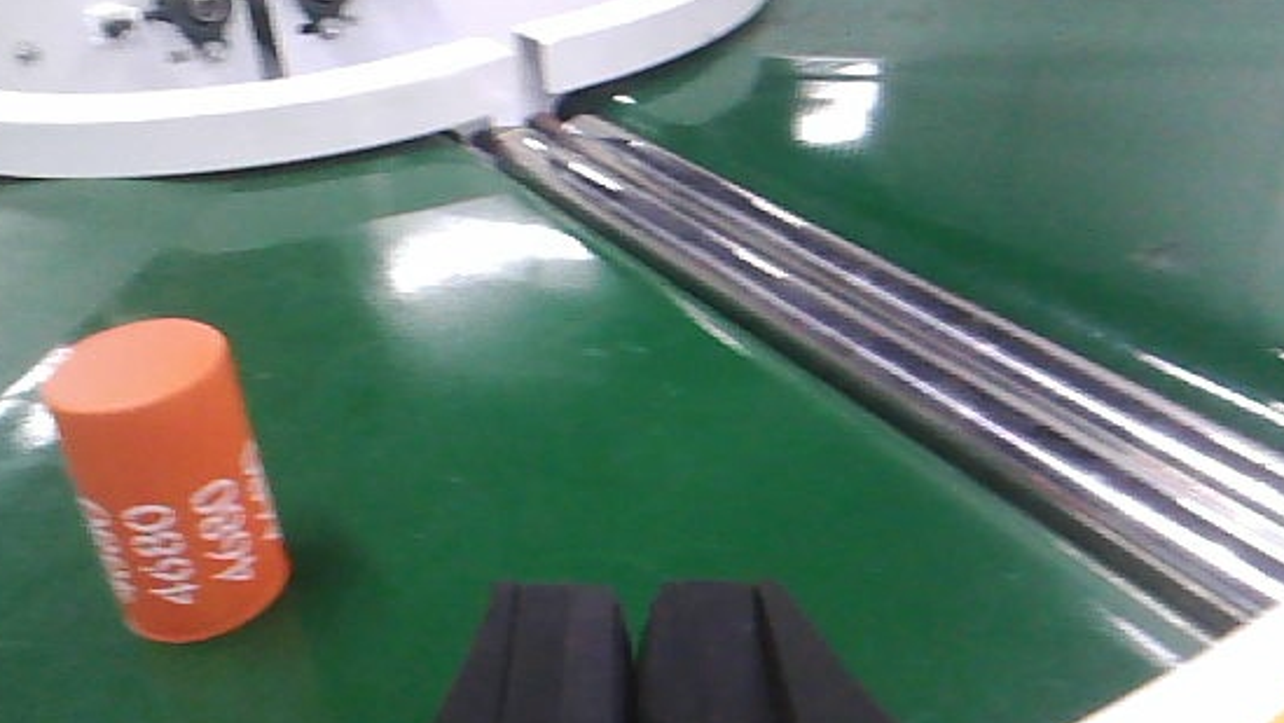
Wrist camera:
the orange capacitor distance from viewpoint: 293 millimetres.
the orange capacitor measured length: 89 millimetres.
